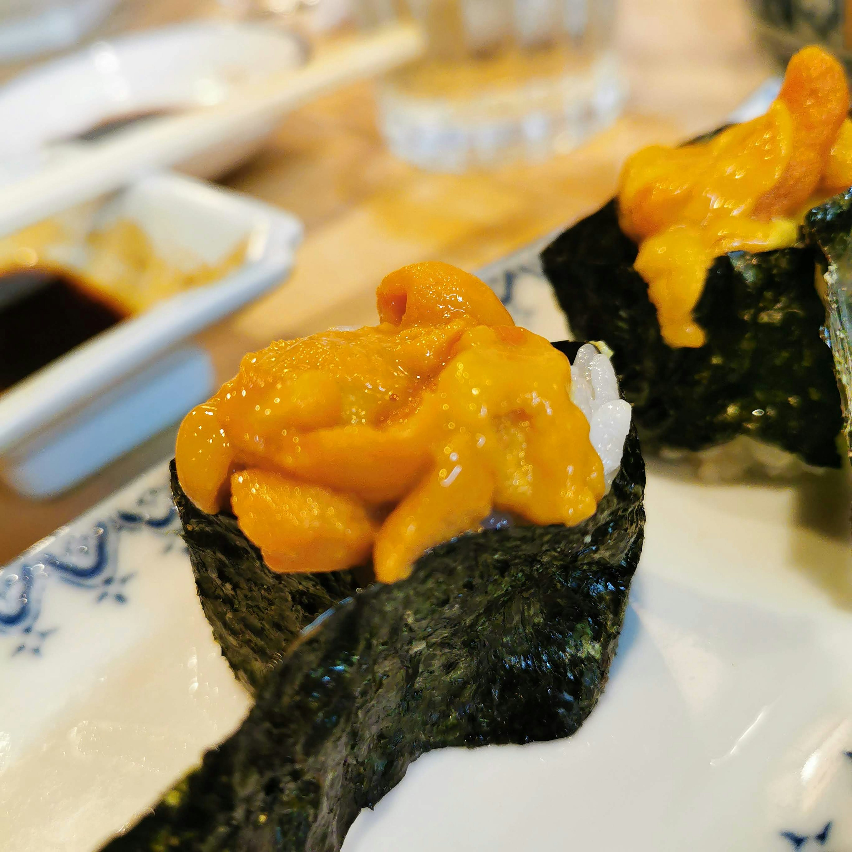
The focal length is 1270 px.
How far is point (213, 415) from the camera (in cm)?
14.0
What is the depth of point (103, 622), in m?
0.165
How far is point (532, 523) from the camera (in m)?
0.135
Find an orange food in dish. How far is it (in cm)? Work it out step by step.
Pixel: (394, 434)
Edge pixels: (179, 474), (567, 399)
Size in the image = sqrt((567 - 179)^2 + (474 - 399)^2) = 395 px
Actual size: about 4.1 cm
Distance from the camera = focal length * actual size / size in the image = 1270 * 4.1 / 395 = 13.2 cm
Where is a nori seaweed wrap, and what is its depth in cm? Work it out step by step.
Pixel: (735, 355)
Edge pixels: (541, 255), (840, 409)
Size in the image = sqrt((840 - 541)^2 + (409 - 255)^2) = 336 px
Actual size: about 4.5 cm
Distance from the camera = focal length * actual size / size in the image = 1270 * 4.5 / 336 = 17.0 cm
